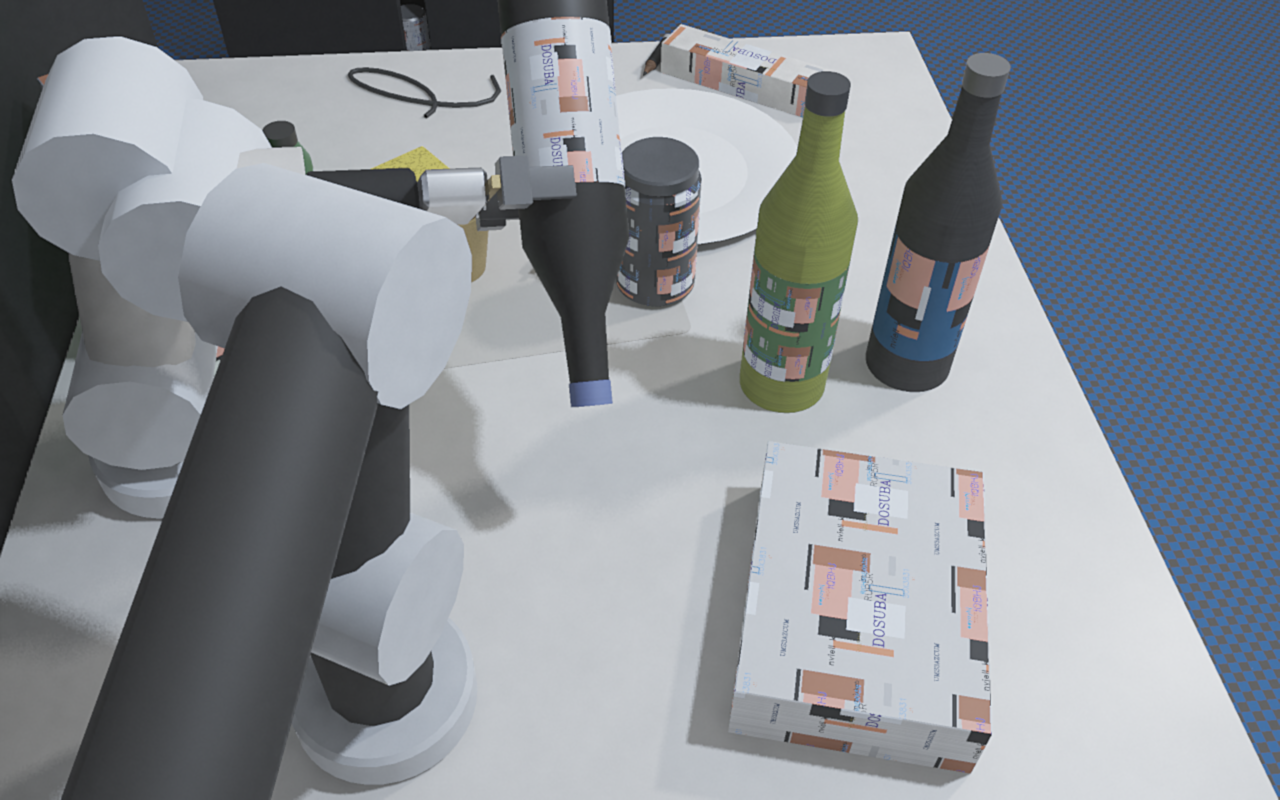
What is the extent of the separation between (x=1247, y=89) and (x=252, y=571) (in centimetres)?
282.9

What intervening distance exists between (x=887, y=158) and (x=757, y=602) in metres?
0.624

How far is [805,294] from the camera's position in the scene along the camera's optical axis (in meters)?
0.879

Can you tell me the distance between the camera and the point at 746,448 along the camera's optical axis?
956mm

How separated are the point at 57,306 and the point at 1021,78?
7.511 ft

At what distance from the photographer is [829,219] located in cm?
83.7

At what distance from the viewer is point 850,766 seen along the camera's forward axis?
0.771 metres

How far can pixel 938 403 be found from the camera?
99.3cm

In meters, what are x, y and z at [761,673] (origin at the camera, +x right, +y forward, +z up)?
(0.080, 0.751, -0.180)

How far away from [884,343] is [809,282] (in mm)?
142

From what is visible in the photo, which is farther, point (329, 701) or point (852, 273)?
point (852, 273)

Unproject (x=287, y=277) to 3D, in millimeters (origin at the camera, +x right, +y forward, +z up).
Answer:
(-160, 520, 56)

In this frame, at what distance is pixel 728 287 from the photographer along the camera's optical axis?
1.088m

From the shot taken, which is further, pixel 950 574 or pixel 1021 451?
pixel 1021 451

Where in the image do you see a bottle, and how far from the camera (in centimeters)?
(940, 241), 87.6 centimeters

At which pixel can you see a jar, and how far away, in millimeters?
(660,221), 985 millimeters

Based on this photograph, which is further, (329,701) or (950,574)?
(950,574)

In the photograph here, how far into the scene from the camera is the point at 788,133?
1.257 meters

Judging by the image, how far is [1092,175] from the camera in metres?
2.437
